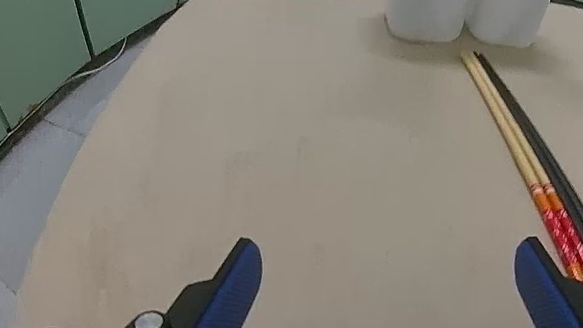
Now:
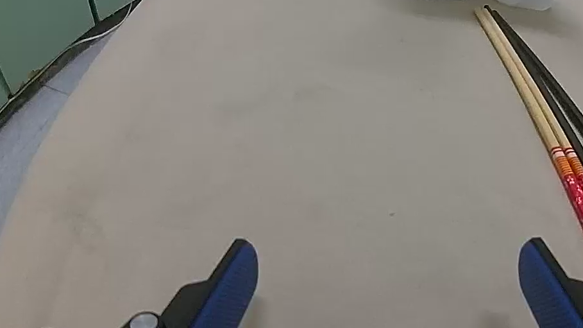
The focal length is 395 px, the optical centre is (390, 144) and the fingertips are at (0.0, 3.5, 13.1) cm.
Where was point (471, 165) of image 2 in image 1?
[458, 206]
